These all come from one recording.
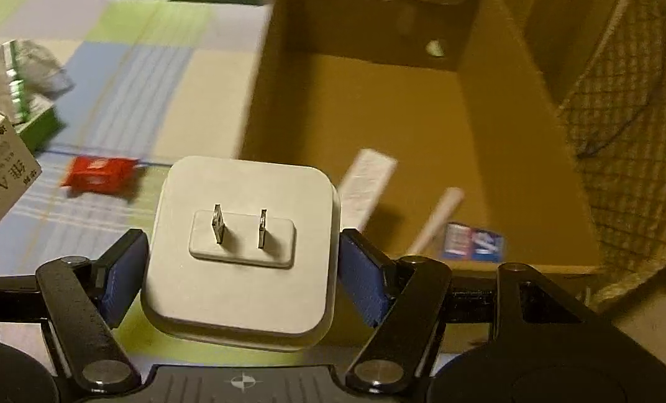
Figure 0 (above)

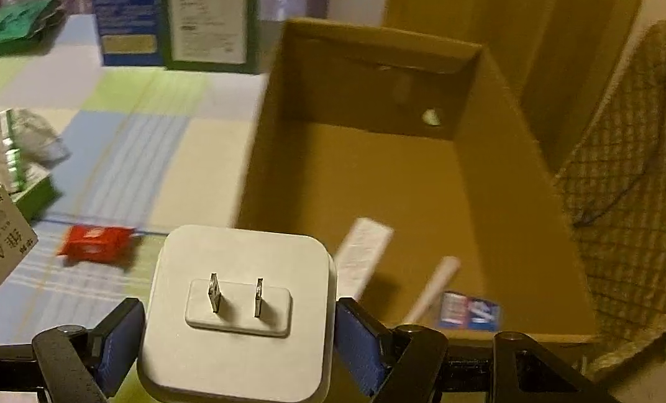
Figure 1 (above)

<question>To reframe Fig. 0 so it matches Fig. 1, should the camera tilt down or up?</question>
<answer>up</answer>
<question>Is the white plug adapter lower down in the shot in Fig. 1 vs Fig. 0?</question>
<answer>yes</answer>
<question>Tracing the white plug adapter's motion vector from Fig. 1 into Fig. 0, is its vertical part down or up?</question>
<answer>up</answer>
